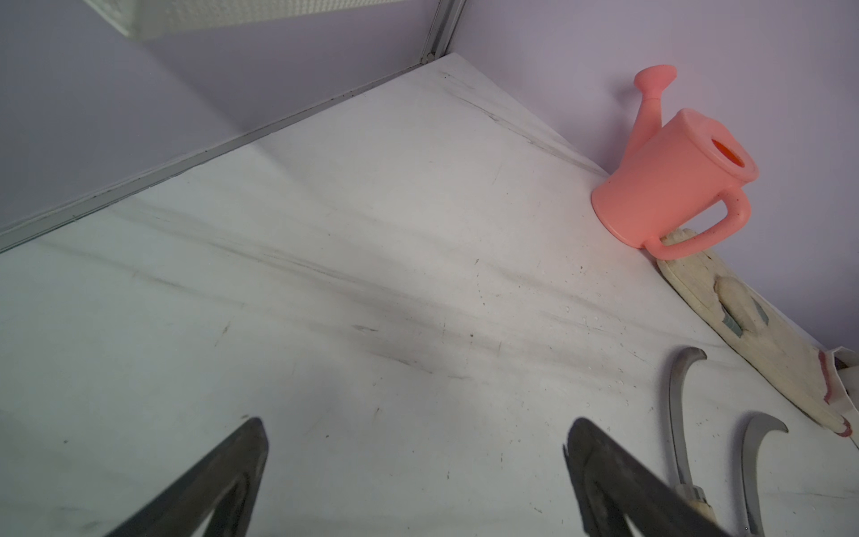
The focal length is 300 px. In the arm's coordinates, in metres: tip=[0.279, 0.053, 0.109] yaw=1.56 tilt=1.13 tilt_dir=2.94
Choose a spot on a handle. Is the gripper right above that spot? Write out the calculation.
Handle: at (735, 198)
Spot straight below the gripper: (360, 462)
Offset right in the image ≈ 0.315 m
Offset up in the image ≈ 0.201 m
Image right, in the arm's axes = (cos(yaw), sin(yaw)) = (cos(1.56), sin(1.56)) = (0.011, 1.000)
Image up, in the arm's axes = (-sin(yaw), cos(yaw)) = (-1.000, 0.011)
Move = offset right × image right + offset up × image up = 0.315 × (0.011, 1.000) + 0.201 × (-1.000, 0.011) = (-0.198, 0.317) m
Goal = tip + move = (0.279, 0.053) + (-0.198, 0.317) = (0.081, 0.370) m
Length of the move = √((-0.198)² + 0.317²) = 0.374 m
Lined up (within 0.02 m)? 0.374 ≥ 0.02, so no
